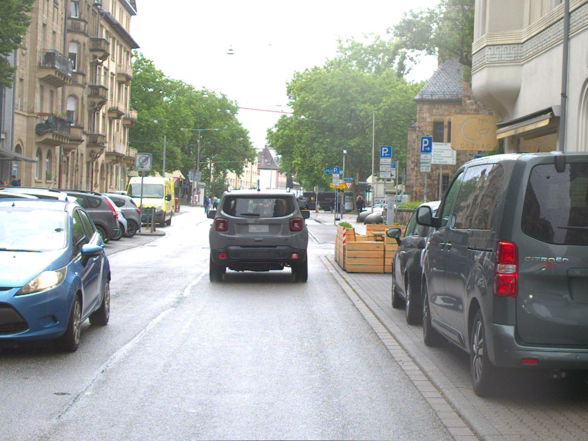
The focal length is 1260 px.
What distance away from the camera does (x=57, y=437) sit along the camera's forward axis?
7.94 metres

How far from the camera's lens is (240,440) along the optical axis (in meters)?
7.80

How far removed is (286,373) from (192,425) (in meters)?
2.52

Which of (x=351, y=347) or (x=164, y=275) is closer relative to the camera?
(x=351, y=347)

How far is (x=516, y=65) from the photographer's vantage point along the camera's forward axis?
95.9ft

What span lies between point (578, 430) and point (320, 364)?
10.9ft

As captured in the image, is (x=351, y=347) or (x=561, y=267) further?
(x=351, y=347)

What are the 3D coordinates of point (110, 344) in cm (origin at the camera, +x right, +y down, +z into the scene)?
(-186, 125, 1268)

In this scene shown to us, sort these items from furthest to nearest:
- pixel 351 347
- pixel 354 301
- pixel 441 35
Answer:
pixel 441 35 → pixel 354 301 → pixel 351 347

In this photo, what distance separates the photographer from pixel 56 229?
43.9 feet

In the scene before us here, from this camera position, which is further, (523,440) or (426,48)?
(426,48)

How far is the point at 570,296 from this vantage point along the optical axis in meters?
8.98

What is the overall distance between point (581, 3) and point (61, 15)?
182ft

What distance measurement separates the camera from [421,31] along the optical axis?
4560 centimetres

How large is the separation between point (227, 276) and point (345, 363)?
10142 mm

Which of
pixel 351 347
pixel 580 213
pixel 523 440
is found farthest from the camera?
pixel 351 347

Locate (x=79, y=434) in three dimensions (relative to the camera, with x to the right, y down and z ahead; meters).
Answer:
(-1.39, 1.38, 8.14)

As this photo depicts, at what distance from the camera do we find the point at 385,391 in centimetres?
1005

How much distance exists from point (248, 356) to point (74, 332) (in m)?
1.66

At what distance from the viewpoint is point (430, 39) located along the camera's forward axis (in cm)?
4560

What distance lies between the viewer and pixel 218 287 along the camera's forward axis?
21250 mm

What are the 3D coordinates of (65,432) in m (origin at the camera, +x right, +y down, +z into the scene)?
(-1.48, 1.36, 8.15)

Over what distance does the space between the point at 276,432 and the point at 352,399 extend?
148 cm
